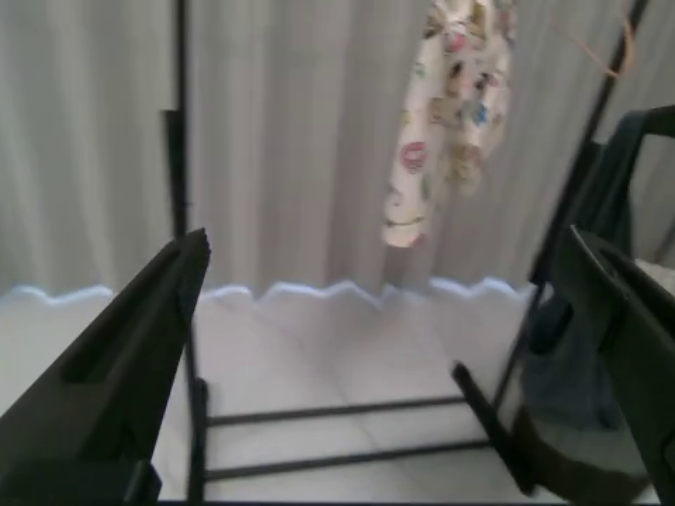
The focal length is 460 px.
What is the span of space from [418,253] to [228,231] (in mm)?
634

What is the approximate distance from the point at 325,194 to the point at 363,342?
1.532ft

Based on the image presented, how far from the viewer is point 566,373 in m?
0.502

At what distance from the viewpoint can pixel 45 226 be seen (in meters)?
1.300

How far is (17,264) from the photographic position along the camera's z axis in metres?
1.352

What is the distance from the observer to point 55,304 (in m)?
1.365

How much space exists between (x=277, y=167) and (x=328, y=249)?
0.322 m

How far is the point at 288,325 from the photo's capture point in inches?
55.75

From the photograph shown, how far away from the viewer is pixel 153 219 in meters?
1.380

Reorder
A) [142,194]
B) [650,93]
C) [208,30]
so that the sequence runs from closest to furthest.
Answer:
1. [208,30]
2. [142,194]
3. [650,93]

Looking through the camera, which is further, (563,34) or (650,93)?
(650,93)

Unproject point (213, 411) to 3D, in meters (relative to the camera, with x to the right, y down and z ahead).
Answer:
(-0.297, 0.380, 1.098)

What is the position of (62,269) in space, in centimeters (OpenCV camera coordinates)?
(-82.3, 4.9, 137.7)

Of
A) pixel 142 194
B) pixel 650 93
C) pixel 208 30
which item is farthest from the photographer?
pixel 650 93

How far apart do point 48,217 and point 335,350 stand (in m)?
0.896

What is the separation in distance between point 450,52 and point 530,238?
126.9 centimetres

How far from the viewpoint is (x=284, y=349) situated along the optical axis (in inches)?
51.86

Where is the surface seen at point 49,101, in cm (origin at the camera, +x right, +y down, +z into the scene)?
(-72.3, -38.1, 115.5)

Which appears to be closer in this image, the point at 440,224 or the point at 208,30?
the point at 208,30

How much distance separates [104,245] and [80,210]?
4.66 inches

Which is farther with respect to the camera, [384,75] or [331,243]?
[331,243]

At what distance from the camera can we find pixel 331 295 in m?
1.578

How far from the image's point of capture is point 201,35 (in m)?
1.150
